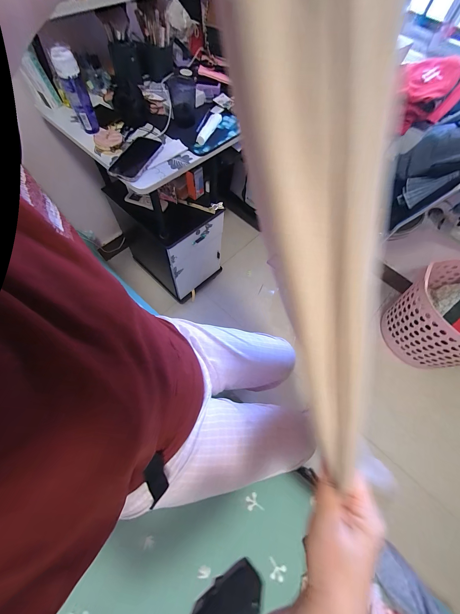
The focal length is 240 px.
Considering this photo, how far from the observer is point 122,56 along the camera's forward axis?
70.5cm

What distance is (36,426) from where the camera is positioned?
0.170m

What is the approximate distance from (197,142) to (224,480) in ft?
2.676

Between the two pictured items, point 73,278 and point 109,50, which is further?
point 109,50

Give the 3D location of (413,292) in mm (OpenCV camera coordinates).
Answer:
(796, -61, 1056)

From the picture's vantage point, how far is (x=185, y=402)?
16.36 inches

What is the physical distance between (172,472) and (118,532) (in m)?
0.196

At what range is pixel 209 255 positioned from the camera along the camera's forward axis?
1107 millimetres

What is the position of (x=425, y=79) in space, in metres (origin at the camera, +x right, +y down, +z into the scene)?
(0.715, -0.833, 0.892)

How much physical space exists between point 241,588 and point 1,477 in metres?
0.213

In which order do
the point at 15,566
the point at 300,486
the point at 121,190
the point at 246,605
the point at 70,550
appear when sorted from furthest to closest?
the point at 121,190 > the point at 300,486 > the point at 246,605 > the point at 70,550 > the point at 15,566

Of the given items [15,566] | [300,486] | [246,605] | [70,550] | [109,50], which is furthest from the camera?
[109,50]

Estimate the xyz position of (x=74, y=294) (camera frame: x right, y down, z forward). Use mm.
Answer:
(-127, -10, 199)

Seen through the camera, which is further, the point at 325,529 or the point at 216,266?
the point at 216,266

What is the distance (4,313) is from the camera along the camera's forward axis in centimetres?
16.0

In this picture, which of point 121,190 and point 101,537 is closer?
point 101,537

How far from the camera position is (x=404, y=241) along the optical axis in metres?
1.176

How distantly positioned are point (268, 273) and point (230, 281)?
0.219 m

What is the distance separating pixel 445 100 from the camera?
83.8 centimetres

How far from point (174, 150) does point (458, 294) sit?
112.0 centimetres

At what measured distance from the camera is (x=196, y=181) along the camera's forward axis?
884mm

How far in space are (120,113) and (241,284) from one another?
89.5 cm

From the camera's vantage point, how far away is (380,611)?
43.7cm
